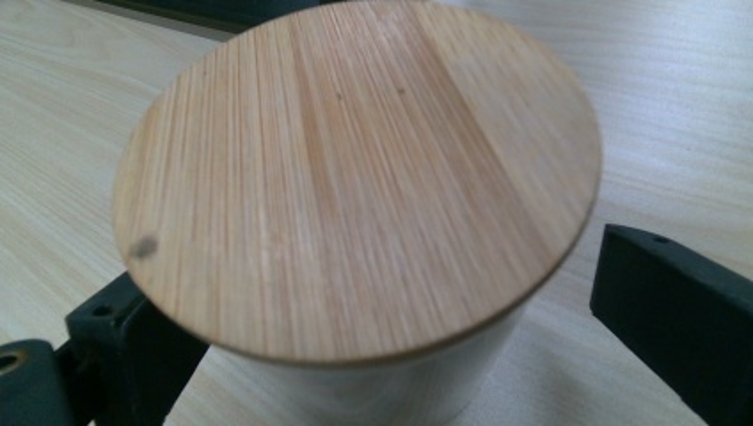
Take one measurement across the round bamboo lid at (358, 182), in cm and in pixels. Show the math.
Real size ~ 6.4 cm
Edges: (116, 182), (599, 182)
Size in the image = 599 - 116 = 483 px
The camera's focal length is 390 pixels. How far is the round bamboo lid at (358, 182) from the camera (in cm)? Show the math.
Depth = focal length * real size / size in the image = 390 * 6.4 / 483 = 5.2 cm
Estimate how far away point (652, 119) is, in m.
0.17
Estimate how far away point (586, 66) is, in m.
0.19
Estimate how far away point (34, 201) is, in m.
0.17
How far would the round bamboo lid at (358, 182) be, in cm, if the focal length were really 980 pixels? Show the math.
Depth = focal length * real size / size in the image = 980 * 6.4 / 483 = 13.0 cm
